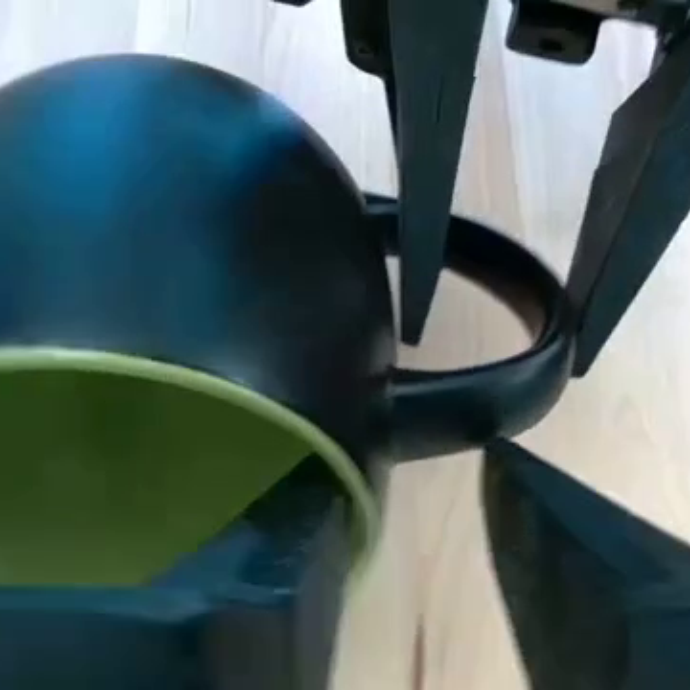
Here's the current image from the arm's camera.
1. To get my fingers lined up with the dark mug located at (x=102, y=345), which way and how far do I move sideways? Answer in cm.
3.9 cm left
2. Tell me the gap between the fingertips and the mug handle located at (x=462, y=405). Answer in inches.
0.6 in
